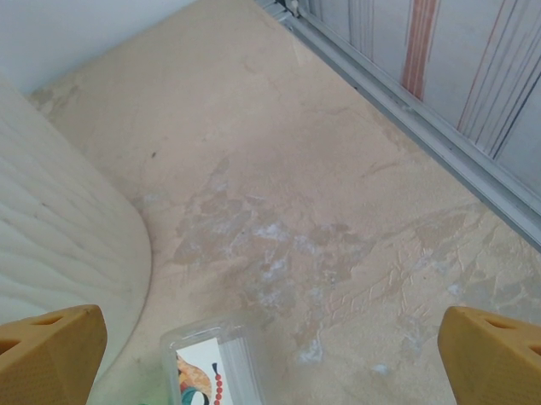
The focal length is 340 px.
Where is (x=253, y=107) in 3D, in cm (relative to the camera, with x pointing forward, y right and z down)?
(37.1, -1.8, -10.6)

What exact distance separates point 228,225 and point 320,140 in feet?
0.398

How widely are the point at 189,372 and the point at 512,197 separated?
290 millimetres

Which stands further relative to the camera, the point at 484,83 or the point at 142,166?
the point at 142,166

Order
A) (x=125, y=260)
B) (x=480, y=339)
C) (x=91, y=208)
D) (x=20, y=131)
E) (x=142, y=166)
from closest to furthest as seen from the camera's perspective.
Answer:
(x=480, y=339) < (x=20, y=131) < (x=91, y=208) < (x=125, y=260) < (x=142, y=166)

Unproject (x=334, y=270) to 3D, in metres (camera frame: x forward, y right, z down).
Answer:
(0.263, 0.050, 0.053)

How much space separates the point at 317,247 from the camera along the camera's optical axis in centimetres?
27.6

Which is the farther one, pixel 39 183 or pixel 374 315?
pixel 374 315

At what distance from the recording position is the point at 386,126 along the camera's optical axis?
318mm

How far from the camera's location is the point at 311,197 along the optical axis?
0.983ft

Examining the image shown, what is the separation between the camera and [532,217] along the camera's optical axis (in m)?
0.270

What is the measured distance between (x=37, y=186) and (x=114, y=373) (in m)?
0.164

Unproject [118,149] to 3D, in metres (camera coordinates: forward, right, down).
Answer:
(0.389, -0.177, -0.062)

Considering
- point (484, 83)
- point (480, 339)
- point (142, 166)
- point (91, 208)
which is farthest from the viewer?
point (142, 166)

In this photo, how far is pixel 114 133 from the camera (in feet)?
1.328

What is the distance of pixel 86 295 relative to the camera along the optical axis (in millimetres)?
220

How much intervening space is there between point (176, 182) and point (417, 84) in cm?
28.2

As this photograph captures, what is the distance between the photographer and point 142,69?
45.7cm

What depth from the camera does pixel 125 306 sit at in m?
0.261

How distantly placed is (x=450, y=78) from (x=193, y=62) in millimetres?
304

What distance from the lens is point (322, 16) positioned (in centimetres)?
48.1

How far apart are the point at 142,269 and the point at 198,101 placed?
0.211 meters

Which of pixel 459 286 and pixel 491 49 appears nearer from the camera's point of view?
pixel 459 286
